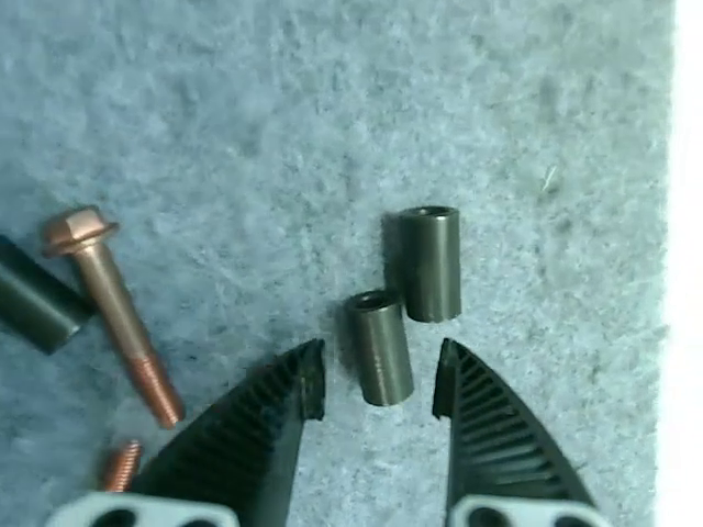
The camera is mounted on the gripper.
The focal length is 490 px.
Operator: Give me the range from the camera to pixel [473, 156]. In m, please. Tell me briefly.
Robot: The range from the camera to pixel [473, 156] is 0.159 m.
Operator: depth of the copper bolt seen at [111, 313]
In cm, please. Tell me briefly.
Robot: The distance from the camera to the copper bolt seen at [111, 313] is 14.6 cm.
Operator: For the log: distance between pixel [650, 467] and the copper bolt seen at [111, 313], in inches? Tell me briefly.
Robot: The straight-line distance between pixel [650, 467] and the copper bolt seen at [111, 313] is 8.3 in.
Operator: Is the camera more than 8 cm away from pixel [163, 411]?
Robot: yes
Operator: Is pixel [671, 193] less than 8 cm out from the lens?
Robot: no
